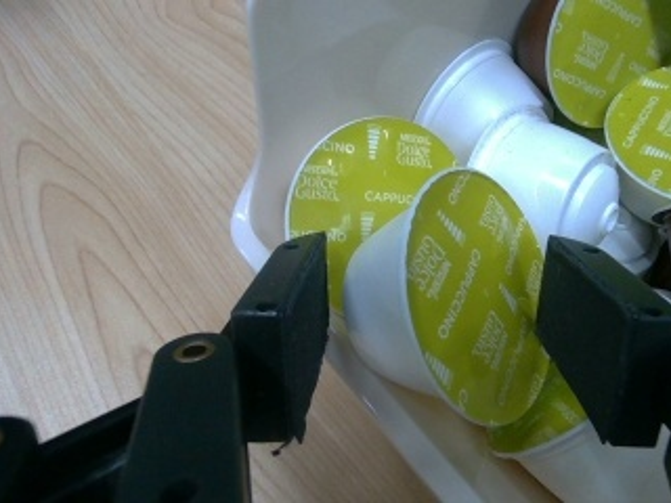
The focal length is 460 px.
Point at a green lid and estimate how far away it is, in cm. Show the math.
Position in the image: (474, 256)
Endpoints: (468, 169), (483, 423)
Apparent span = √((483 - 468)² + (423 - 169)²) = 254 px
Physical span ≈ 4.7 cm
Depth = focal length · physical span / apparent span = 460 · 4.7 / 254 = 8.5 cm
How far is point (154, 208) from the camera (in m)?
0.186
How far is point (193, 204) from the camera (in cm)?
18.9
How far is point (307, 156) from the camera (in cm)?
11.3
